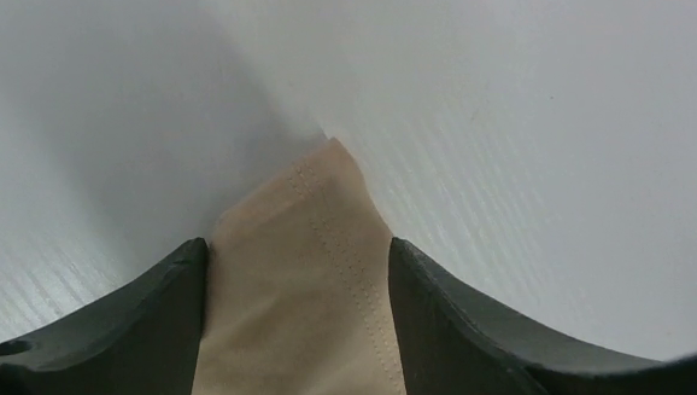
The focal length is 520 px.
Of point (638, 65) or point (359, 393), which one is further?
point (638, 65)

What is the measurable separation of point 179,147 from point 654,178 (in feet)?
0.542

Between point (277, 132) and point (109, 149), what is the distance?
0.048 metres

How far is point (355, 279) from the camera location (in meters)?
0.157

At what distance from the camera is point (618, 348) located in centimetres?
19.9

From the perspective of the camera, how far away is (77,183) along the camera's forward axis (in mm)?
139

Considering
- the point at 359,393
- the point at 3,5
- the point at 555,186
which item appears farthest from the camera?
the point at 555,186

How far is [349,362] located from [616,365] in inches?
4.11

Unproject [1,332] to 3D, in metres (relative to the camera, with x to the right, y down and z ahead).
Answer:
(-0.097, 0.038, 0.138)

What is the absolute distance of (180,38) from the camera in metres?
0.143

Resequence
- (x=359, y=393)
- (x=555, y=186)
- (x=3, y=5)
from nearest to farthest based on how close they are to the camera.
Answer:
(x=3, y=5) < (x=359, y=393) < (x=555, y=186)

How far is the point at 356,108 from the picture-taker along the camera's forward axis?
0.525ft

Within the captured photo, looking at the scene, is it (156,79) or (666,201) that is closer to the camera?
(156,79)

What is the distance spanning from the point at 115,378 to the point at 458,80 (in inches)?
5.28

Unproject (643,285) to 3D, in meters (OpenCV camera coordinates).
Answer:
(0.107, 0.032, 0.199)

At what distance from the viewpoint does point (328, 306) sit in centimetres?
15.6

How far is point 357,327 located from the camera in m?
0.160

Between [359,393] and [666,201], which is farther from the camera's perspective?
[666,201]

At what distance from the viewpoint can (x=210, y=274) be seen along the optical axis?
146mm

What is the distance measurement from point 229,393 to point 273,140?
7.5 centimetres

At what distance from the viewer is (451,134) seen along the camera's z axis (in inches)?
6.71

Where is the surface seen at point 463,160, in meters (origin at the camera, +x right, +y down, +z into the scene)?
(0.037, -0.012, 0.172)

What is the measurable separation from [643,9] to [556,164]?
0.203 feet
